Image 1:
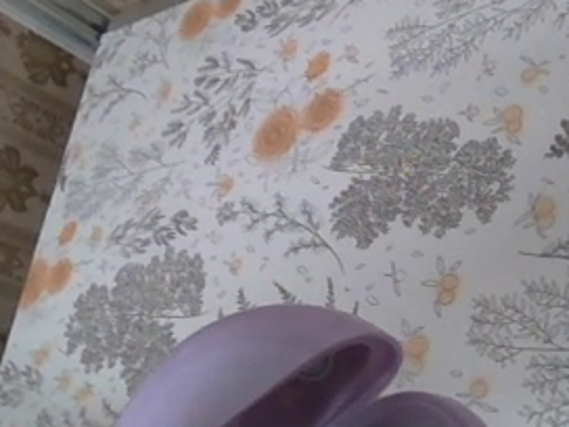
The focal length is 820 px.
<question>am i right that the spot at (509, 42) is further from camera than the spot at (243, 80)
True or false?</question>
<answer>False</answer>
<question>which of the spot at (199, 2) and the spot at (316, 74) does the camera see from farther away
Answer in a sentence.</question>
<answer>Between the spot at (199, 2) and the spot at (316, 74), the one lying at greater depth is the spot at (199, 2).</answer>
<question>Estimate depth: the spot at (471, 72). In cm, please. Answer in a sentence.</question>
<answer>The depth of the spot at (471, 72) is 47 cm.</answer>
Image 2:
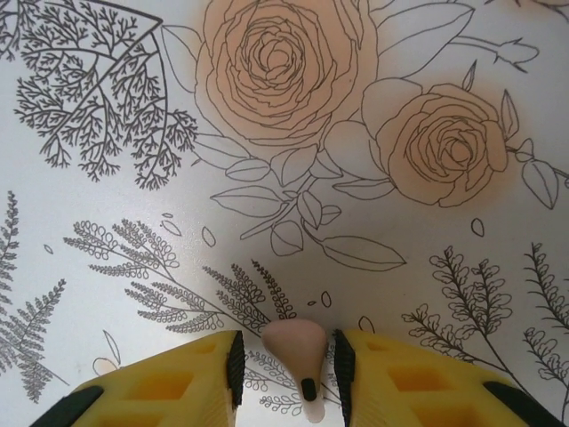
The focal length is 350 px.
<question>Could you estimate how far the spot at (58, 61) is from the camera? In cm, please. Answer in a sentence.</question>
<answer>The camera is separated from the spot at (58, 61) by 8 cm.</answer>
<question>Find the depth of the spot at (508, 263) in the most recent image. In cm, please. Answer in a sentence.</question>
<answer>The spot at (508, 263) in the most recent image has a depth from the camera of 8 cm.</answer>
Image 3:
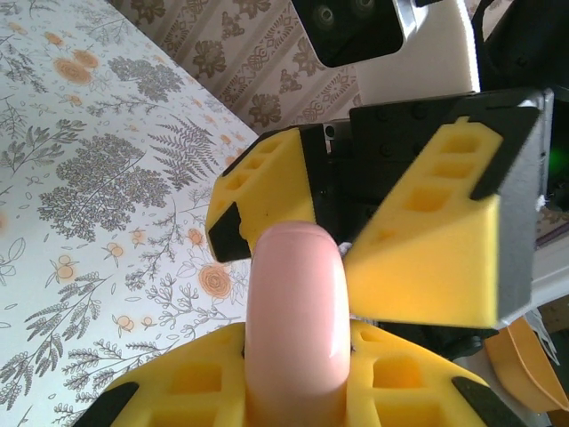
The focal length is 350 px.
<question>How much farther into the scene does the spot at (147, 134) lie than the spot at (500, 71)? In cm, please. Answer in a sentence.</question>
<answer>Subtracting the depth of the spot at (500, 71) from that of the spot at (147, 134) gives 27 cm.</answer>
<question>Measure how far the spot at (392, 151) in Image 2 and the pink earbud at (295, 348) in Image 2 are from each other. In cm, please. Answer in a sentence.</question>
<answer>The direct distance between the spot at (392, 151) in Image 2 and the pink earbud at (295, 348) in Image 2 works out to 5 cm.</answer>
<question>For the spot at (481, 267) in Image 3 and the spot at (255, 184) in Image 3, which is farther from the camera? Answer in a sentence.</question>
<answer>Between the spot at (481, 267) in Image 3 and the spot at (255, 184) in Image 3, the more distant from the lens is the spot at (255, 184) in Image 3.</answer>
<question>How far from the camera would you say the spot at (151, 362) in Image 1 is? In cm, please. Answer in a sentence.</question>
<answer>From the look of it, the spot at (151, 362) in Image 1 is 56 cm from the camera.</answer>
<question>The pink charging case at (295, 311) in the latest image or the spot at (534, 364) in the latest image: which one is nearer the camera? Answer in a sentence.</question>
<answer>Of the pink charging case at (295, 311) in the latest image and the spot at (534, 364) in the latest image, the camera is closer to the pink charging case at (295, 311) in the latest image.</answer>
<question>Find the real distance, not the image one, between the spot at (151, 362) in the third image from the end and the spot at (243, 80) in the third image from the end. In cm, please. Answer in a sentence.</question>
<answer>A string stretched from the spot at (151, 362) in the third image from the end to the spot at (243, 80) in the third image from the end would measure 22 cm.</answer>
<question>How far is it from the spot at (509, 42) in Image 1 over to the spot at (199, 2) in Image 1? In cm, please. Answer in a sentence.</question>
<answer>The Euclidean distance from the spot at (509, 42) in Image 1 to the spot at (199, 2) in Image 1 measures 32 cm.</answer>
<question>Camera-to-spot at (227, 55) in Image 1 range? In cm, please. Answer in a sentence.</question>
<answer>The photo places the spot at (227, 55) in Image 1 at a depth of 64 cm.</answer>
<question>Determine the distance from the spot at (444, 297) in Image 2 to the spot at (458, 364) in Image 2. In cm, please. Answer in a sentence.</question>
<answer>The vector from the spot at (444, 297) in Image 2 to the spot at (458, 364) in Image 2 has a length of 2 cm.</answer>
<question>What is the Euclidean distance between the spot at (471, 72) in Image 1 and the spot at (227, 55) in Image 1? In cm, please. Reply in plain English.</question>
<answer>Straight-line distance, the spot at (471, 72) in Image 1 to the spot at (227, 55) in Image 1: 23 cm.</answer>
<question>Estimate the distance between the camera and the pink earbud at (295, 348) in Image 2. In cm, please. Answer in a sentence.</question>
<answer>Looking through the camera, the pink earbud at (295, 348) in Image 2 is about 9 cm away.</answer>
